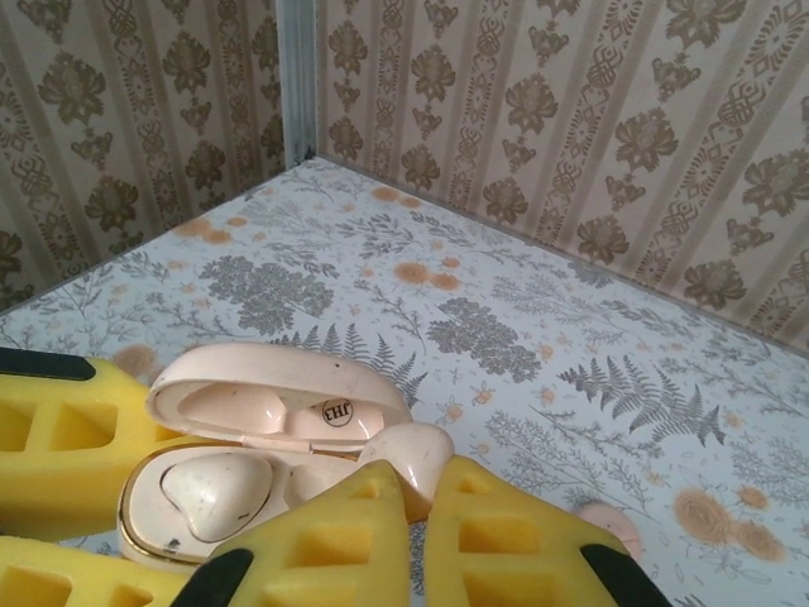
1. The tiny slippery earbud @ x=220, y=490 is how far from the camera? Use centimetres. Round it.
8 cm.
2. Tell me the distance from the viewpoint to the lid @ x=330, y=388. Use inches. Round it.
4 in.
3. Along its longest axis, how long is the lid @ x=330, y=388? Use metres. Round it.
0.05 m.
